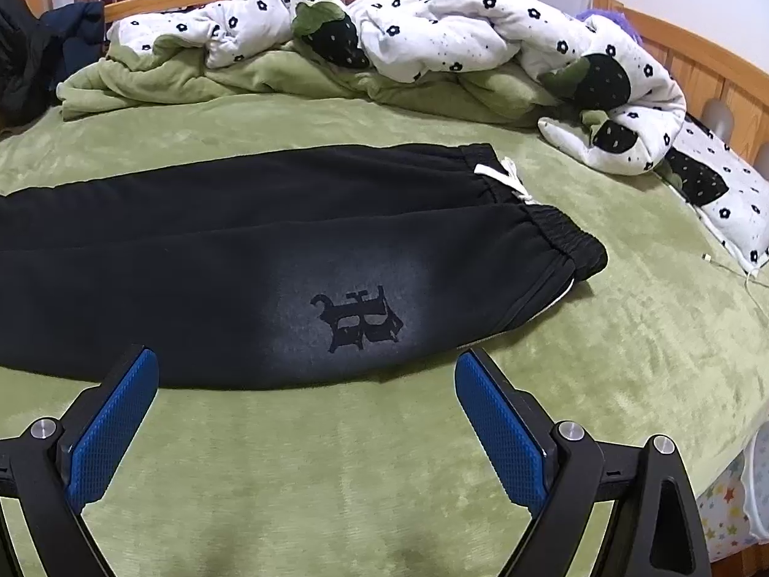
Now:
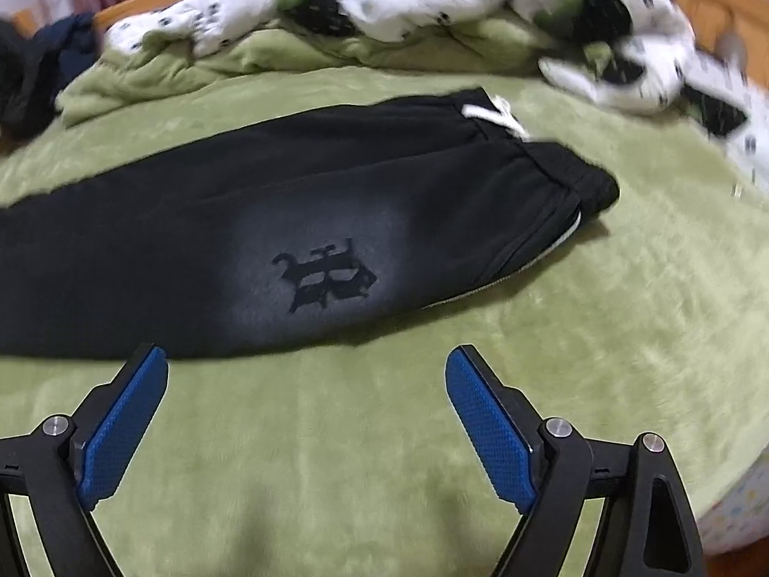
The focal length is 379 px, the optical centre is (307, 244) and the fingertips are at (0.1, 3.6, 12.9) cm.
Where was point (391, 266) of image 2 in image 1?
[416, 314]
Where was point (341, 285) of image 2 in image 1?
[374, 329]
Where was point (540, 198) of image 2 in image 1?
[542, 262]
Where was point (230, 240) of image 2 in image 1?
[268, 276]
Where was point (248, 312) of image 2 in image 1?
[289, 348]
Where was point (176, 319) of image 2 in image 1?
[217, 350]
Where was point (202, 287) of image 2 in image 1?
[243, 320]
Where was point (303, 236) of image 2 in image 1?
[339, 280]
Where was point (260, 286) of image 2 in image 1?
[300, 323]
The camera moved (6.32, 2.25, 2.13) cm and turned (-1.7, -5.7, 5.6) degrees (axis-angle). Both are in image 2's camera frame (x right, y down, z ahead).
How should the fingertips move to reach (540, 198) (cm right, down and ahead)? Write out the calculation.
Match in image 1: (542, 262)
Lens distortion: too large to triangulate
Depth by eye ≈ 26.2 cm
Right of the camera ≈ 18.8 cm
Down from the camera ≈ -3.7 cm
Offset = (right, down, depth) − fingertips = (18.8, -3.7, 26.2) − (0.1, 3.6, 12.9) = (18.7, -7.3, 13.3) cm
Between the fingers? no
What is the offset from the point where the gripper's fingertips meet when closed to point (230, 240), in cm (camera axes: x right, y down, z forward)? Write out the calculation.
Match in image 1: (268, 276)
Lens distortion: small
With the camera's turn undone = (268, 276) rotated by (1.7, 5.7, -5.6) degrees = (309, 266)
Shift in x = 309 − 230 = 79 px
Pixels from centre = 309 − 307 = 2 px
Depth = (focal length × move right − pixels from centre × move ahead) / shift = (379 × 6.32 − 2 × 2.13) / 79 = (2395.28 − 4.26) / 79 = 2391.02 / 79 = 30.3 cm
Right of the camera = (x − centre x) × depth / focal length = (230 − 307) × 30.3 / 379 = -6.2 cm
Down from the camera = (y − centre y) × depth / focal length = (240 − 244) × 30.3 / 379 = -0.3 cm
Offset = (right, down, depth) − fingertips = (-6.2, -0.3, 30.3) − (0.1, 3.6, 12.9) = (-6.3, -3.9, 17.4) cm
Between the fingers? no
